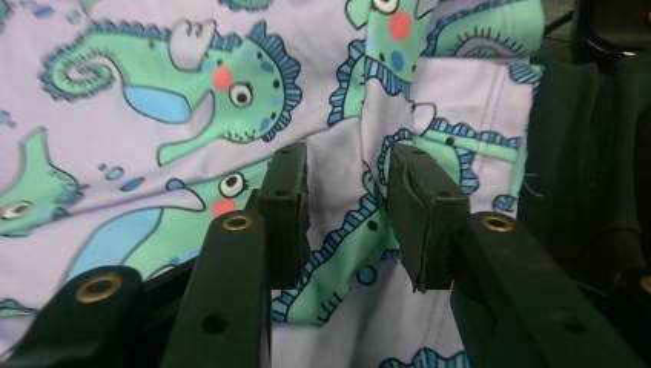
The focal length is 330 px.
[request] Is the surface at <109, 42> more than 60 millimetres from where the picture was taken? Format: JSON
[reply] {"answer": true}
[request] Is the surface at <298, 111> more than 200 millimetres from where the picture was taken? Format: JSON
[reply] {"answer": false}
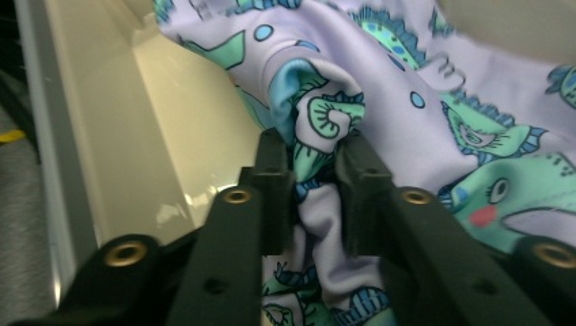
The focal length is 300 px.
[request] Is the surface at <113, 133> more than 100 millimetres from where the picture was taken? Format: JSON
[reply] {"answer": true}
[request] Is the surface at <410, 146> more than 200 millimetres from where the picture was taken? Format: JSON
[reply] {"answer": false}
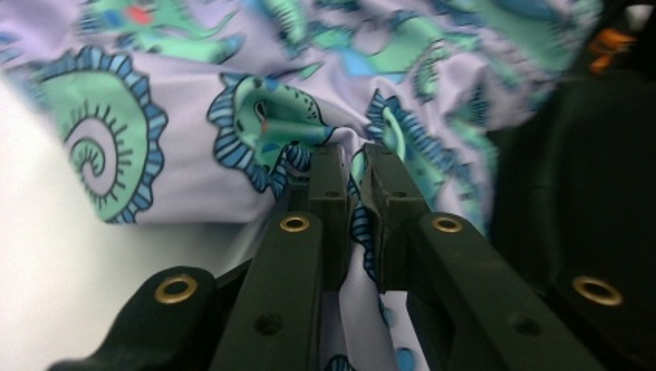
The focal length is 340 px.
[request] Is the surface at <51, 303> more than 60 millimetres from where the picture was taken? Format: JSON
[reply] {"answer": true}
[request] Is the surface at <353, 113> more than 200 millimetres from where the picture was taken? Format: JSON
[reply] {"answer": false}
